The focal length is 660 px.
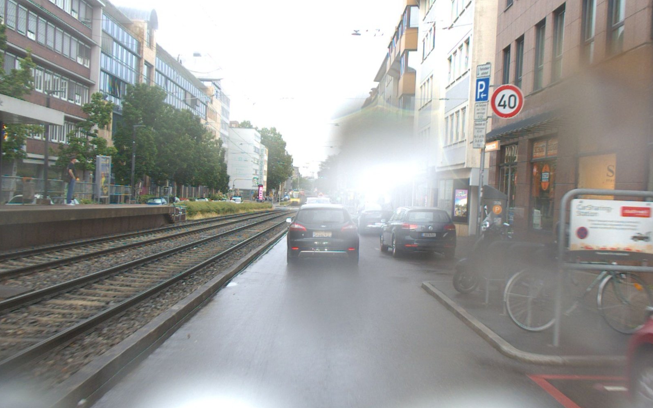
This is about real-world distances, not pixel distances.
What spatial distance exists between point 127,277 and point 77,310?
146 inches

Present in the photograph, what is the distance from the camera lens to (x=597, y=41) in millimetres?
15669

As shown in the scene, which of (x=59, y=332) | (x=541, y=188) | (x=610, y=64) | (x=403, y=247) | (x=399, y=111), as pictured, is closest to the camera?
(x=59, y=332)

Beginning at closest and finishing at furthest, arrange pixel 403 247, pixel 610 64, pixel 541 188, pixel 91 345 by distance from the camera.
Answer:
pixel 91 345, pixel 610 64, pixel 403 247, pixel 541 188

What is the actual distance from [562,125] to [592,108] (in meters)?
3.59

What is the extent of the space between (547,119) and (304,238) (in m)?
6.53

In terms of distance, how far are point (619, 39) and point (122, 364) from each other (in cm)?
1361

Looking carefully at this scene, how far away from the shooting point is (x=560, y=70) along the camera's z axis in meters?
18.7

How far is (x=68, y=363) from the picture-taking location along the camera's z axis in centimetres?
637

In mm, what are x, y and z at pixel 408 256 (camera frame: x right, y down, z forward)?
(2347, 1438, 19038)

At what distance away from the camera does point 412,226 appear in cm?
1885

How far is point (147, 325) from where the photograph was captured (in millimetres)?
7479

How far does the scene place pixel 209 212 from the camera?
49.5 meters

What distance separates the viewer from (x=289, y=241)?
616 inches

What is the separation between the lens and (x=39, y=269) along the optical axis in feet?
44.1

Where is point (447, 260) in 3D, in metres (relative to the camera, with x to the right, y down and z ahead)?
(3.40, 1.50, 18.68)

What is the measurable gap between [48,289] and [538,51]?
15.9m

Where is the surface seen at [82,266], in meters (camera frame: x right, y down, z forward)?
(-5.46, 1.33, 14.65)

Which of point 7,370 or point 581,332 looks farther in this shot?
point 581,332

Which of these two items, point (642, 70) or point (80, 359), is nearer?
point (80, 359)

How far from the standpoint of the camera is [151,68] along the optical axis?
76538 mm

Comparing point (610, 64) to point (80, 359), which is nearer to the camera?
point (80, 359)

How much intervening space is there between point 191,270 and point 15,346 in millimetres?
6840
